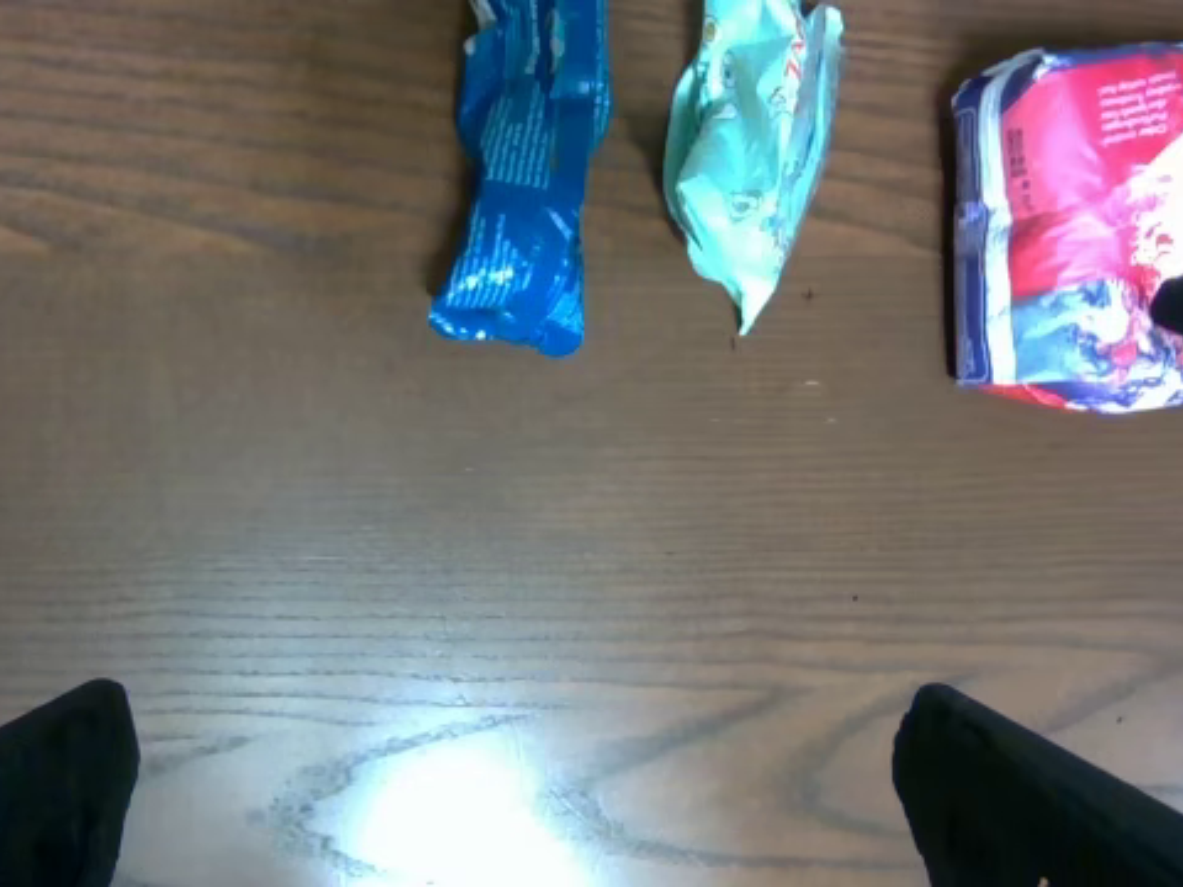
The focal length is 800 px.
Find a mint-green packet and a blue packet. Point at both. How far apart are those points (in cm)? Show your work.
Mint-green packet: pixel (760, 82), depth: about 28.2 cm
Blue packet: pixel (536, 109), depth: about 27.7 cm
Gap across the image: about 8.0 cm
Depth gap = 28.2 - 27.7 = 0.5 cm
Straight-line distance = sqrt(gap across the image^2 + depth gap^2) = sqrt(8.0^2 + 0.5^2) = 8.0 cm
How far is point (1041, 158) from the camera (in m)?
0.292
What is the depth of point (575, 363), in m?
0.314
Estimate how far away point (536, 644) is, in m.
0.316
